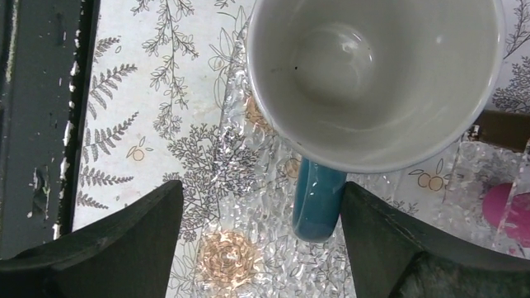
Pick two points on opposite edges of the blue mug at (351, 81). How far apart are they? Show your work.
True span ≈ 8.0 cm
Edge pixels: (259, 109), (504, 35)
Apparent span = √((504 − 259)² + (109 − 35)²) = 256 px
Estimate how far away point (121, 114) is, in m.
0.229
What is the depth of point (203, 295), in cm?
24.6
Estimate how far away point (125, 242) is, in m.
0.089
